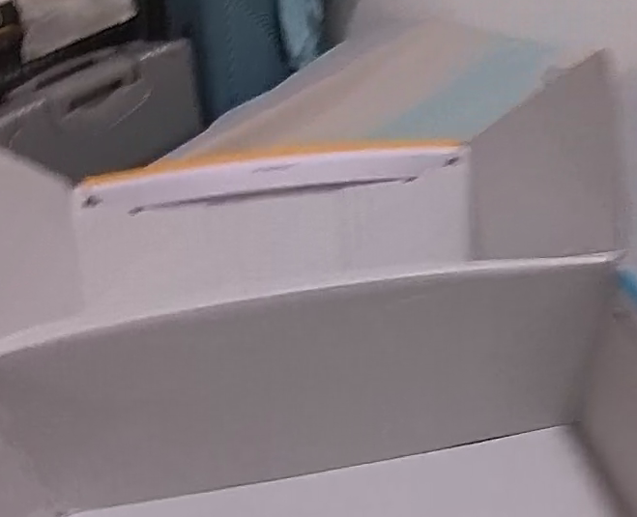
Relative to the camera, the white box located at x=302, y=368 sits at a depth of 11.3 inches.
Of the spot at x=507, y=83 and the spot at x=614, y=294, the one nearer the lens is the spot at x=614, y=294.
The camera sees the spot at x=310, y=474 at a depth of 12.7 inches.
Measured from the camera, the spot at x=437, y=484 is 12.1 inches away.
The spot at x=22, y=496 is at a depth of 10.8 inches.
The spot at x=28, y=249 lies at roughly 14.6 inches from the camera.
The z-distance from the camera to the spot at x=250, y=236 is 19.4 inches.
